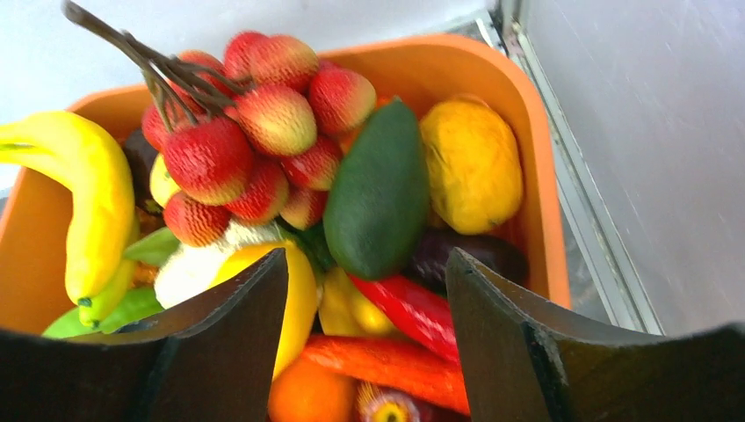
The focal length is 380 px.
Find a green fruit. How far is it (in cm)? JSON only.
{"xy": [376, 211], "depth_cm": 18.8}
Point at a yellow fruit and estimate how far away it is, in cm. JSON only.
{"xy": [466, 134], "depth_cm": 22.2}
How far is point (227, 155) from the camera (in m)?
0.17
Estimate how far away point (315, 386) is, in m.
0.25
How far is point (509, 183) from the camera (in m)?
0.22
